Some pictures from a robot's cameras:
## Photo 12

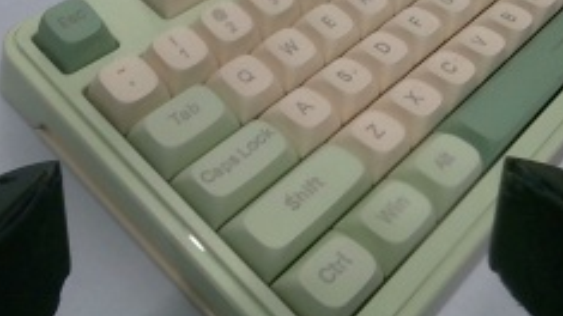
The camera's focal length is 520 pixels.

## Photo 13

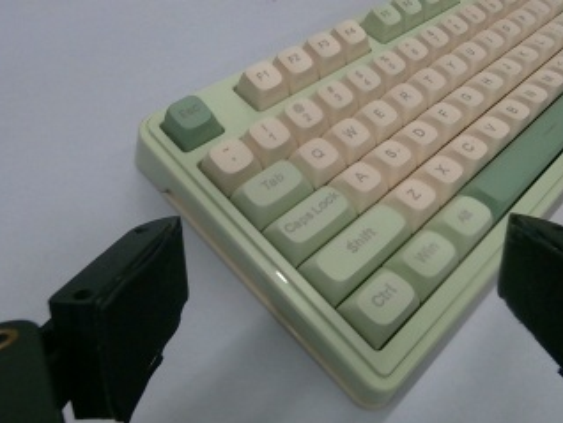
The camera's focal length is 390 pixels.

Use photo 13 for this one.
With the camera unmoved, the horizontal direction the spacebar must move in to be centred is left.
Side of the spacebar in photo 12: right.
